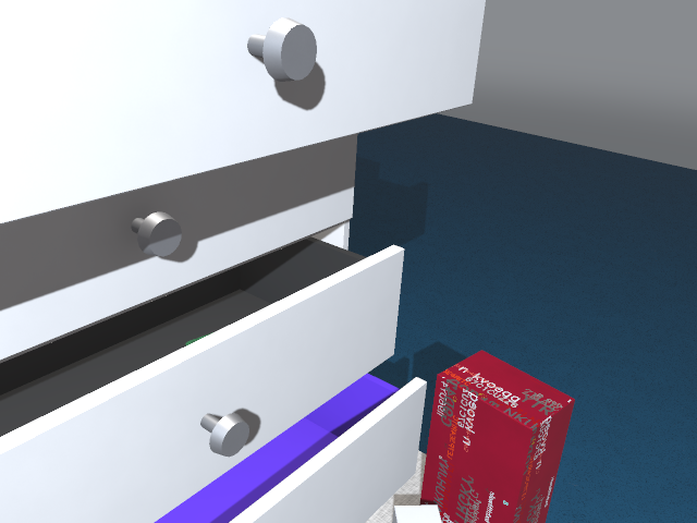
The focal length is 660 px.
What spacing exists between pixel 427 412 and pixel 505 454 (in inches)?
54.59

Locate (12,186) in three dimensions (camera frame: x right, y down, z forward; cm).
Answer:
(-12.1, -2.7, 23.9)

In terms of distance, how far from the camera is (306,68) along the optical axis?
0.989ft

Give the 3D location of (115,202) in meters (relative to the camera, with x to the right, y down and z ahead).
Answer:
(-0.140, -0.036, 0.400)

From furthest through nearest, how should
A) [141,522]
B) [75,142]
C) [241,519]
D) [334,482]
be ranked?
[334,482] → [241,519] → [141,522] → [75,142]

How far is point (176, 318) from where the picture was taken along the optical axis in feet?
2.16

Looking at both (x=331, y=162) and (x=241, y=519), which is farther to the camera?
(x=331, y=162)

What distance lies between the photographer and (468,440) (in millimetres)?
547

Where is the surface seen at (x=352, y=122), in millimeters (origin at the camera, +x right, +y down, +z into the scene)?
(2, -81, 387)

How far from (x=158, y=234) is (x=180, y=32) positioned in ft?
0.50

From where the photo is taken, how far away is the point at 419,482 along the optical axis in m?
0.66

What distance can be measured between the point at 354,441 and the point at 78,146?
35.0cm

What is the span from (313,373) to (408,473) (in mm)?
187

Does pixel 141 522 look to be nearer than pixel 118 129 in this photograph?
No

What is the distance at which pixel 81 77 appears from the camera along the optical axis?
247 mm

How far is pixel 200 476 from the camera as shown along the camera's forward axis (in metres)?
0.45

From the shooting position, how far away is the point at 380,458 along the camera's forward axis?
57.8 centimetres

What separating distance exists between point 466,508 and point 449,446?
0.186 feet

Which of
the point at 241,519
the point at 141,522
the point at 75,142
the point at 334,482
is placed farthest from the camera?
the point at 334,482

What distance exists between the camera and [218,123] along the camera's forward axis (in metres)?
0.31

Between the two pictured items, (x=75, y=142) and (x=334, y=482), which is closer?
(x=75, y=142)

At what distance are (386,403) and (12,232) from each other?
0.34 m

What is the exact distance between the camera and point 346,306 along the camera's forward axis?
531 mm
